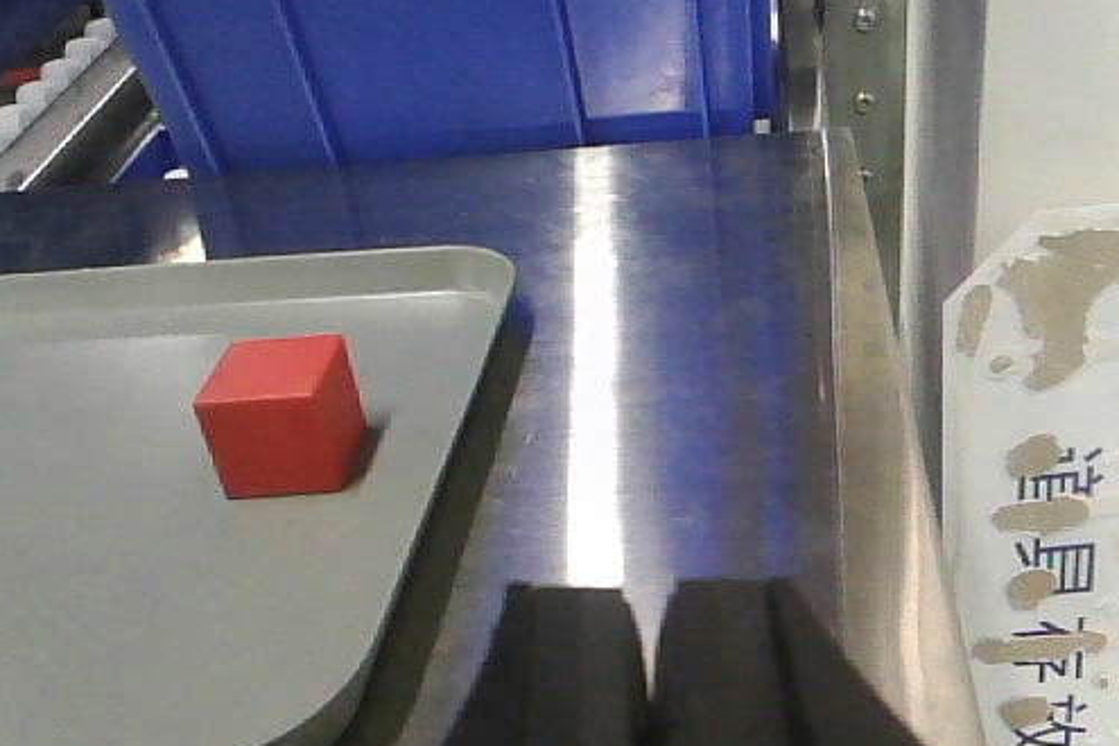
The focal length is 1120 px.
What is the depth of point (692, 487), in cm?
33.4
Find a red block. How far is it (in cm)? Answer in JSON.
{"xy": [279, 405], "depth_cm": 32.3}
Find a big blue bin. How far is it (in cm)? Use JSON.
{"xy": [319, 7], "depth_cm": 54.7}
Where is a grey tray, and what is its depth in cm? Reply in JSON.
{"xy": [143, 636], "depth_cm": 30.3}
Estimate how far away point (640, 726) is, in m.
0.09
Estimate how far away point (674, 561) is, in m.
0.31
